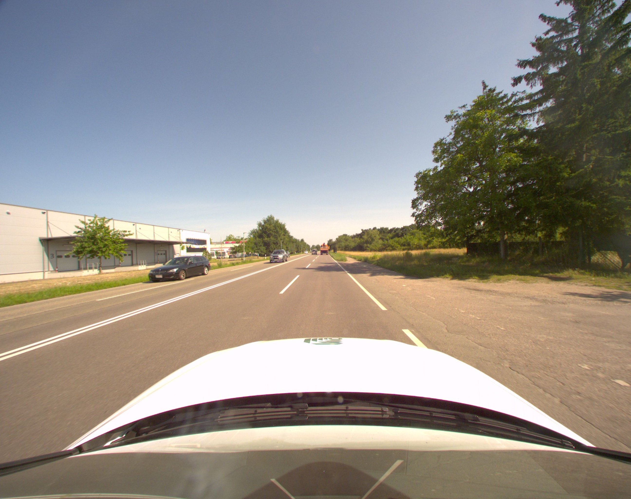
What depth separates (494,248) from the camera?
64.0 ft

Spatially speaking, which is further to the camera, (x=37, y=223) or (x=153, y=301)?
(x=37, y=223)

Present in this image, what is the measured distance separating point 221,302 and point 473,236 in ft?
72.9

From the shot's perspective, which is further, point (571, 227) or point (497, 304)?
point (571, 227)

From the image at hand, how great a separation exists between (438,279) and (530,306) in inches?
228

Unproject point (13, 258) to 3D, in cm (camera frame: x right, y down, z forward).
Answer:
(-3732, 122, 2876)

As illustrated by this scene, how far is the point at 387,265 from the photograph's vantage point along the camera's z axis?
18932mm

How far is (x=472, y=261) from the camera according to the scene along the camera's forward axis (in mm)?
17688

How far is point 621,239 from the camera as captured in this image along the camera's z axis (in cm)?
1067

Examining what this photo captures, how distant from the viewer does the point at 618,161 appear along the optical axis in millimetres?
10008

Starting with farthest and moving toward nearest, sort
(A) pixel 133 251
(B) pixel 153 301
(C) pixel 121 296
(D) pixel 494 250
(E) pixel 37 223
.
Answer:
1. (A) pixel 133 251
2. (E) pixel 37 223
3. (D) pixel 494 250
4. (C) pixel 121 296
5. (B) pixel 153 301

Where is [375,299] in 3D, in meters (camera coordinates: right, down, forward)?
(1.69, 1.54, 7.18)

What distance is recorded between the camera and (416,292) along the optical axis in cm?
860

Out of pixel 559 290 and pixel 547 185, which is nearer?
pixel 559 290

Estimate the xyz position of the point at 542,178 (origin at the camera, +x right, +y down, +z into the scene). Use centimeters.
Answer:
(1083, -336, 1150)

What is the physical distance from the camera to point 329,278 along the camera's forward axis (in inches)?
491

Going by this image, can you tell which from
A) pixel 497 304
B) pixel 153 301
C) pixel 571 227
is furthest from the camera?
pixel 571 227

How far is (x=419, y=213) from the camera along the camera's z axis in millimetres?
20672

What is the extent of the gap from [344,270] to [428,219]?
9440 millimetres

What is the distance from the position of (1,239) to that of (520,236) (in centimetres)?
5288

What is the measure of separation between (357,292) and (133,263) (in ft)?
178

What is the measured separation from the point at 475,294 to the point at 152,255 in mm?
60947

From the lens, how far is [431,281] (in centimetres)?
1167
